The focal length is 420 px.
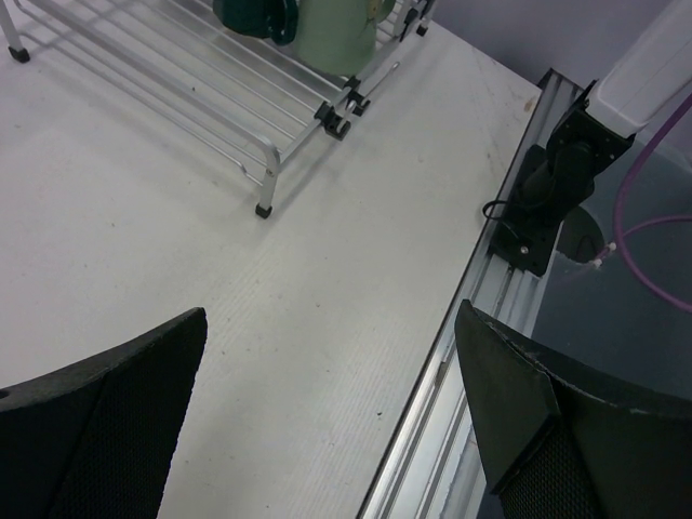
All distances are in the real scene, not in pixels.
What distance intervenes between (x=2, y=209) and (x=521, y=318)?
0.50 metres

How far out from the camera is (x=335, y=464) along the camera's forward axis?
0.34 meters

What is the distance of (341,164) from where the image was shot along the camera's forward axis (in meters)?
0.48

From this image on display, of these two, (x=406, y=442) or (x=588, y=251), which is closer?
(x=406, y=442)

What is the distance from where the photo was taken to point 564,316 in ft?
1.54

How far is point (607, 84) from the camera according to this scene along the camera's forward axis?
1.235 ft

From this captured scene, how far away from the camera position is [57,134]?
40.1 cm

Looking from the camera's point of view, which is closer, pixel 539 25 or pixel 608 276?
pixel 608 276

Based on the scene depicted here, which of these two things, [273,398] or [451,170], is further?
[451,170]

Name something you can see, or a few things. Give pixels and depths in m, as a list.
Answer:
- pale green cup (334, 32): 0.437 m

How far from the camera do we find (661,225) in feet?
1.93

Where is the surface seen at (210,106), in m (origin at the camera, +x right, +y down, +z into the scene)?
(-0.126, -0.138, 0.371)

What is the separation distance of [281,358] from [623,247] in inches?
17.48

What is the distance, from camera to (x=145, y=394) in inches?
4.18

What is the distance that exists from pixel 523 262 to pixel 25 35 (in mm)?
587

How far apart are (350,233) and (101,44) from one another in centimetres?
28.8

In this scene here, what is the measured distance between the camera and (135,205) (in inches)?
15.42

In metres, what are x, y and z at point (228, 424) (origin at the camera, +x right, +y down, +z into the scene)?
(-0.099, 0.129, 0.335)
